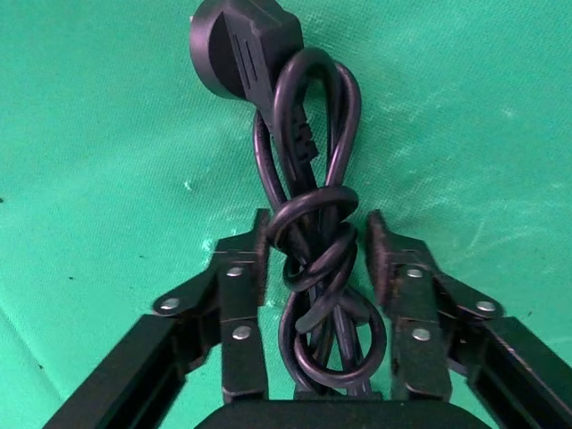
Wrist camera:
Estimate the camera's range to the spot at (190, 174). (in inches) Its depth is about 7.2 inches.
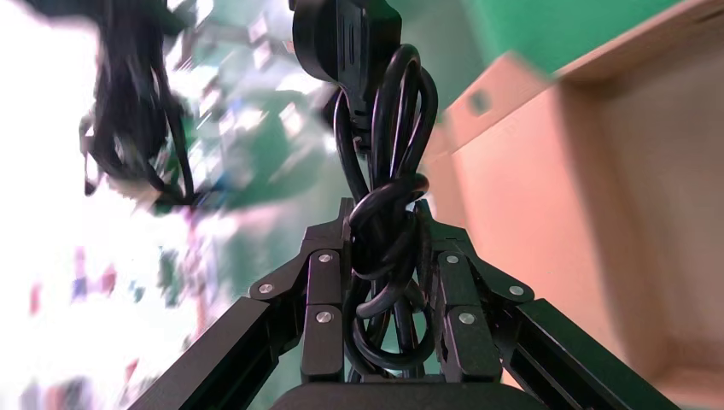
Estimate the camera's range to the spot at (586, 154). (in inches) Its depth is about 11.8 inches.
